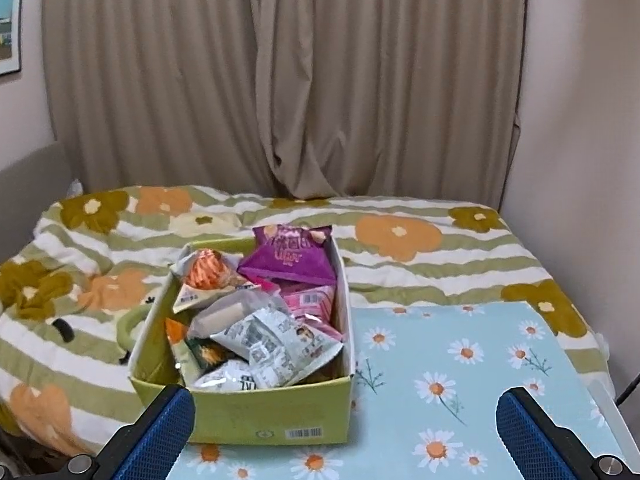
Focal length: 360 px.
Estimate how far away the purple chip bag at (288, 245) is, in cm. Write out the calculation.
Physical size ≈ 7.8 cm
Endpoints: (287, 280), (289, 225)
Apparent size = sqrt((289 - 287)^2 + (280 - 225)^2) = 55 px
Depth = focal length * physical size / apparent size = 360 * 7.8 / 55 = 51.1 cm
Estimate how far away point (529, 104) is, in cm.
124.8
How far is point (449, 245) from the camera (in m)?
1.169
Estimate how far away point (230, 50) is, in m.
1.168
